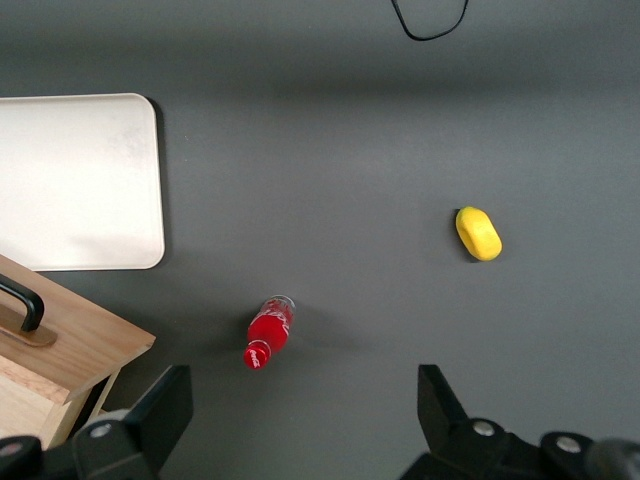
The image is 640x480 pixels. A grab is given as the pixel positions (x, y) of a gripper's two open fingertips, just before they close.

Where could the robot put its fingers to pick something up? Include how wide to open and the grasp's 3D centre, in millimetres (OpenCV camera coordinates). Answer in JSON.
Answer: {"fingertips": [[241, 339], [279, 356]], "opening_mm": 50, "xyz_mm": [-77, 129, 461]}

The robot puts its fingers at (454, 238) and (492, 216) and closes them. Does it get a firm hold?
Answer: Yes

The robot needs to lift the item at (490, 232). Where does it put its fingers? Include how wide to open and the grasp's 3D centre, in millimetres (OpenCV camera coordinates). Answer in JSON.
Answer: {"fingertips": [[467, 203], [480, 261]], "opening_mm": 90, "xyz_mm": [223, -11, 576]}

